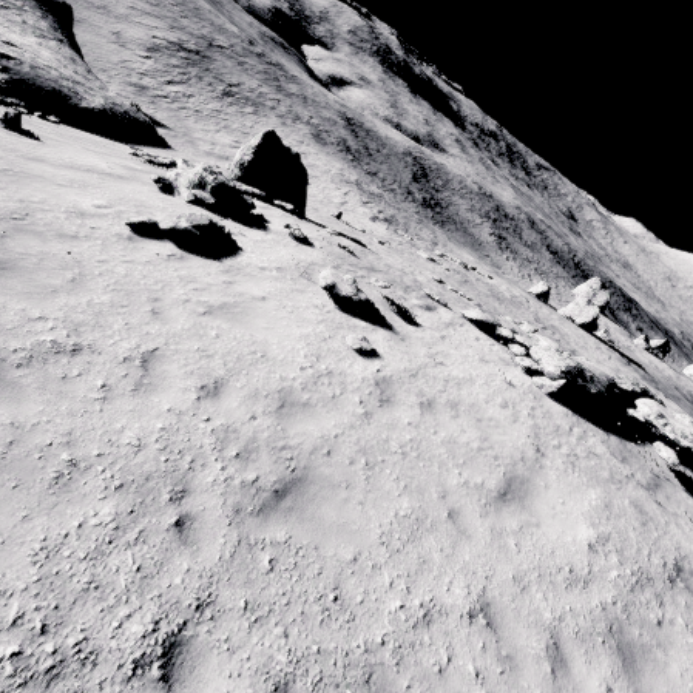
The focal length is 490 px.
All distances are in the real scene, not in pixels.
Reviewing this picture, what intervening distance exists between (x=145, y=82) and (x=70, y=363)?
46.1m

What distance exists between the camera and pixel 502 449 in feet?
31.5

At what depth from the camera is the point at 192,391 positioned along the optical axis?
282 inches

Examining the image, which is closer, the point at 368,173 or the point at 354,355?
the point at 354,355

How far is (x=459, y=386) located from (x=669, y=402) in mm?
29223

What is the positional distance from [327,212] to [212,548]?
28779 mm

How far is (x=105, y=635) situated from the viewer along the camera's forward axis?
437 centimetres

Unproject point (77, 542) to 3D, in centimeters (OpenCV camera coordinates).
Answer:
(-279, 202, 483)

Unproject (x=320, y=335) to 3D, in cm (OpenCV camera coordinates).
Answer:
(-57, -23, 989)

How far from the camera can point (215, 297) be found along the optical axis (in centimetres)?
951

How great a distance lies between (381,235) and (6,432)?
30.1 m

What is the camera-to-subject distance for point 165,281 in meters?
9.23

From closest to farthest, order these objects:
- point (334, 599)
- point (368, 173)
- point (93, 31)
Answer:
point (334, 599), point (93, 31), point (368, 173)

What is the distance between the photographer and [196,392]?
23.5 feet

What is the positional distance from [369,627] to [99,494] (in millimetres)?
3447

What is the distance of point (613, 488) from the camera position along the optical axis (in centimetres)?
998

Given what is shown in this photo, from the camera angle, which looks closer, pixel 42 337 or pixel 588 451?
pixel 42 337

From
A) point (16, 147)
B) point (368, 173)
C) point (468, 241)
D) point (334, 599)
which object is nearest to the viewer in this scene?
point (334, 599)

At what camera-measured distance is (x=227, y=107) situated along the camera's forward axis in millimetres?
49888

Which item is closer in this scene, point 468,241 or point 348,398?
point 348,398

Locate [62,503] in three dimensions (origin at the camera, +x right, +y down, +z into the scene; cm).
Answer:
(-309, 170, 505)

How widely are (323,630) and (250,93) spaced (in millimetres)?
63569

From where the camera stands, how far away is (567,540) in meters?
8.46
